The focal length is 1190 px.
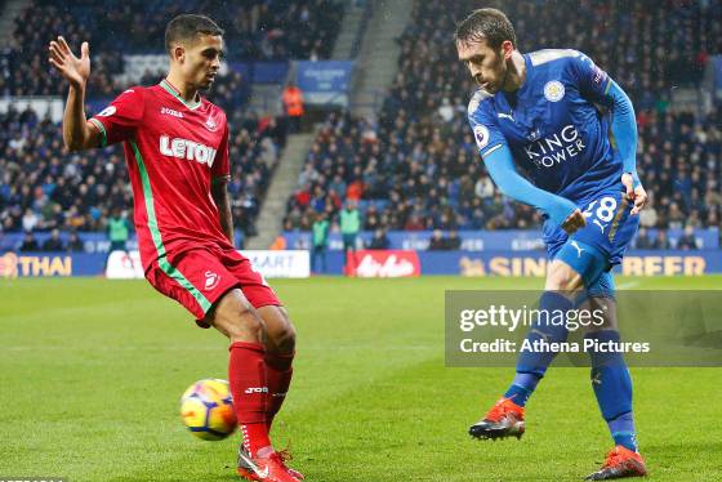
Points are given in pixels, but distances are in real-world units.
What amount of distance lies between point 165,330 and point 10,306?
520 cm

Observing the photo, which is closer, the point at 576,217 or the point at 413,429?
the point at 576,217

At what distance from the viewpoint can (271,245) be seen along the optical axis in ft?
99.6

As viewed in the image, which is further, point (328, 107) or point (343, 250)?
point (328, 107)

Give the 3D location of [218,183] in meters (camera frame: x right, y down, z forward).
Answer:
(-0.73, -0.29, 6.09)

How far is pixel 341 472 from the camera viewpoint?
5.70m

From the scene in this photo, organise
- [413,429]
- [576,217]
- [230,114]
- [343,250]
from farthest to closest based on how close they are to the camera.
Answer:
[230,114]
[343,250]
[413,429]
[576,217]

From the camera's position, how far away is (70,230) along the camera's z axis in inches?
1173

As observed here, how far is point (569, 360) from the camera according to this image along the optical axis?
36.0 feet

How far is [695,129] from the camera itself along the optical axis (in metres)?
30.4

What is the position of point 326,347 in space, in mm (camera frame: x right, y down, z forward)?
(-350, 1091, 12184)

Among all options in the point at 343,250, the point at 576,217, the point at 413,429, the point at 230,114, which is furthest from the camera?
the point at 230,114

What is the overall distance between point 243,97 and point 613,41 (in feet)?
34.6

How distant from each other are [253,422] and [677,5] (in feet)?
96.9

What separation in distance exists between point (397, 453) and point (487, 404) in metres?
2.08

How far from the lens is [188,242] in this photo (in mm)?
5638

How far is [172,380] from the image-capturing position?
9650 millimetres

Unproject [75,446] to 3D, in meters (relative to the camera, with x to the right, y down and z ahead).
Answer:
(-1.56, 1.13, 6.51)

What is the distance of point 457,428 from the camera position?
23.2 ft

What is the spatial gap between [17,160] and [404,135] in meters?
10.6

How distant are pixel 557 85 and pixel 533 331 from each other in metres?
1.20

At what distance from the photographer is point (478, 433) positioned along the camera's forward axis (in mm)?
5291
